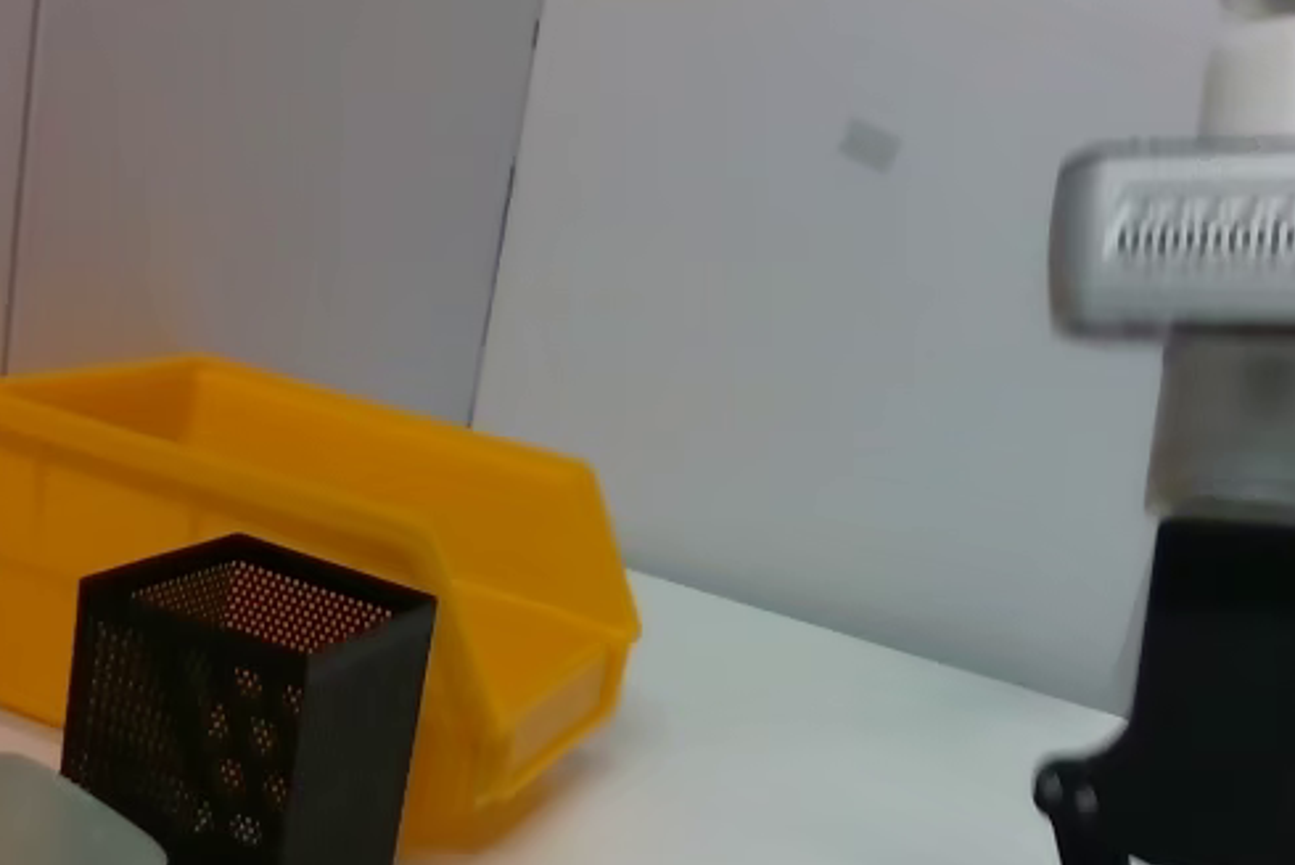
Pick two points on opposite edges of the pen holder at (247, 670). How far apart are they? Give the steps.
Actual size ≈ 9.6 cm
Opposite edges: (63, 748), (399, 806)
Size in pixels = √((399 − 63)² + (806 − 748)²) = 341 px
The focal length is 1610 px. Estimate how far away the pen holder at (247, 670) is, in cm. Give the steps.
Distance = focal length × actual size / size in pixels = 1610 × 9.6 / 341 = 45.3 cm
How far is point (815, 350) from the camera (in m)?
0.913
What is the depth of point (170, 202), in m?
0.636
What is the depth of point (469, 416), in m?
0.976
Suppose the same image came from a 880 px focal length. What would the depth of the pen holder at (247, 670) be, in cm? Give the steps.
Distance = focal length × actual size / size in pixels = 880 × 9.6 / 341 = 24.8 cm
